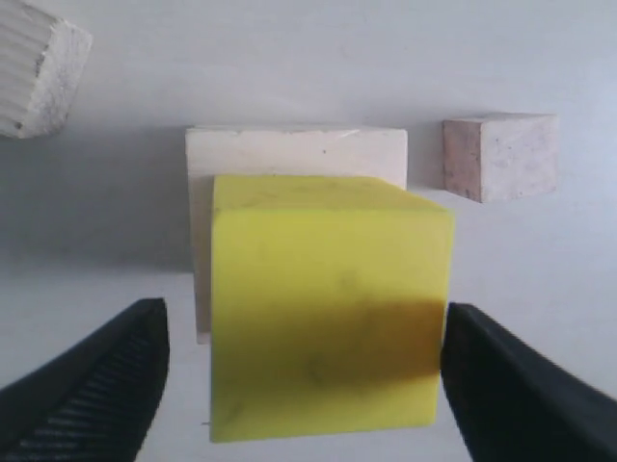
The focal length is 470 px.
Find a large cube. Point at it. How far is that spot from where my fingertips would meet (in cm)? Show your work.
Where the fingertips would meet: at (313, 335), depth: about 12.0 cm
Large cube: at (331, 267), depth: about 11.2 cm
Forward = object depth - fingertip depth = 11.2 - 12.0 = -0.8 cm
Right of the fingertips: about 0.4 cm
Down from the fingertips: about -1.8 cm
Total distance = sqrt(forward^2 + right^2 + down^2) = sqrt((-0.8)^2 + 0.4^2 + (-1.8)^2) = 2.0 cm
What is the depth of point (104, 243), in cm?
24.0
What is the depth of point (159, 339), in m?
0.112
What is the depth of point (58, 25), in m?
0.176
